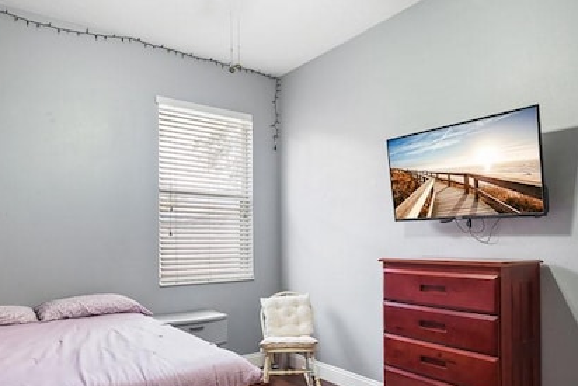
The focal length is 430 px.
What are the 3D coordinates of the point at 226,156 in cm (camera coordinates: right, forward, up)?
(-60, 418, 34)

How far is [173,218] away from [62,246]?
0.91 meters

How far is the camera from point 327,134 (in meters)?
3.93

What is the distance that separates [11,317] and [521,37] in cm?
351

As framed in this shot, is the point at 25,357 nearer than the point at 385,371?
Yes

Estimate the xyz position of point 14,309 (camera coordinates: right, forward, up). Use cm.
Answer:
(-177, 273, -76)

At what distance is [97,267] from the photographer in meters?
3.39

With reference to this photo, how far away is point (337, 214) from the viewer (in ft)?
12.3

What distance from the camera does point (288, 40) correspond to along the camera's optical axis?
3.75m

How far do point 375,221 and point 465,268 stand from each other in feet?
3.79

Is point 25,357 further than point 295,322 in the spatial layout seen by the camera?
No

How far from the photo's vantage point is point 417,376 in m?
2.44

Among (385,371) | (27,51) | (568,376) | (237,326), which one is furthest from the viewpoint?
(237,326)

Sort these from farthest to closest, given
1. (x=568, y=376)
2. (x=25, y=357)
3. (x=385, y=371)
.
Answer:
(x=385, y=371)
(x=568, y=376)
(x=25, y=357)

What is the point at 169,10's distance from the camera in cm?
327

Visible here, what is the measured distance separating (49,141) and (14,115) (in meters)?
0.27

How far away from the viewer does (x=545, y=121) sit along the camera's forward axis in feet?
8.04

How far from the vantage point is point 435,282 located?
94.7 inches

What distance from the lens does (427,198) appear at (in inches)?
110

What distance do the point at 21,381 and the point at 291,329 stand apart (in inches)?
94.3

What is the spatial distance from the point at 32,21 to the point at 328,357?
3.55 m

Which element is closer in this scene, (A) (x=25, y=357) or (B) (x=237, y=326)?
(A) (x=25, y=357)

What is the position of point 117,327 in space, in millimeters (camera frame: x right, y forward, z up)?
(-1013, 2478, -796)
